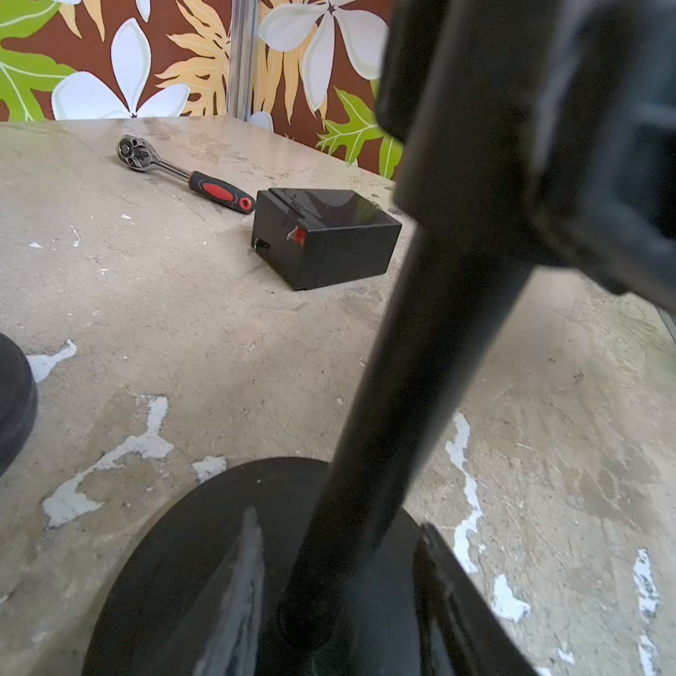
Prompt: I need to center on the small black box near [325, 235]. Shift left or right? Return JSON.
Response: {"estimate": "left"}

Prompt: Tell me the distance from the camera to the small black box. Use inches. Return JSON.
Response: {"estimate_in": 10.4}

Prompt: Up-down offset from the TCP line to the small black box, per the wrist camera, in inches? Return JSON. Use signs: + is down.
Response: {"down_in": -1.0}

